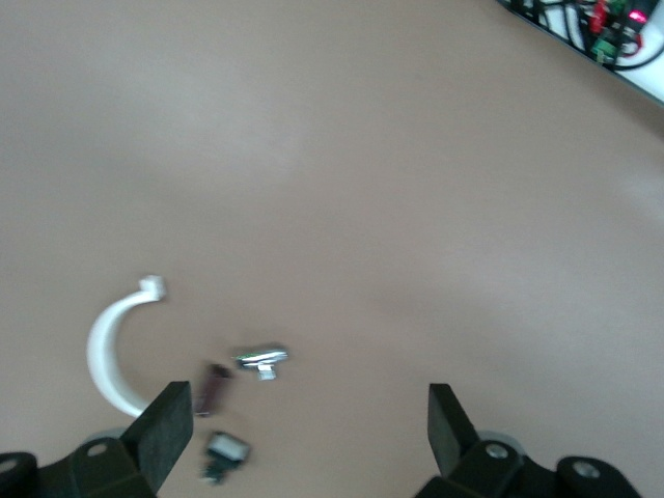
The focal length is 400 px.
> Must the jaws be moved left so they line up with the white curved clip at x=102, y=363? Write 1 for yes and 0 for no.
1
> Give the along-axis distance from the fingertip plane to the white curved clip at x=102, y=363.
330 millimeters
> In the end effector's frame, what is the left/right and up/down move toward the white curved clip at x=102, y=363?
left: 284 millimeters / down: 106 millimeters
